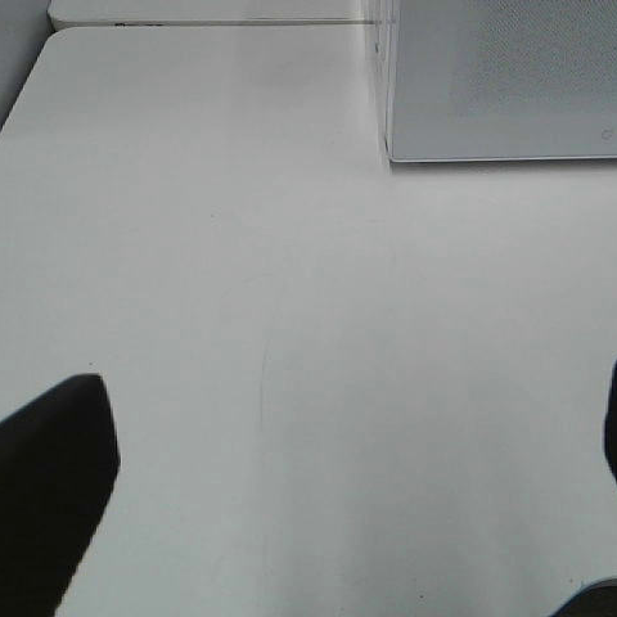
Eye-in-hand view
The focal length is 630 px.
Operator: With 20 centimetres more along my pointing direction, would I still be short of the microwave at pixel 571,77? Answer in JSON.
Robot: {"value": true}
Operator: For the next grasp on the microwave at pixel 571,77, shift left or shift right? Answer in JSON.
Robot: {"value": "right"}
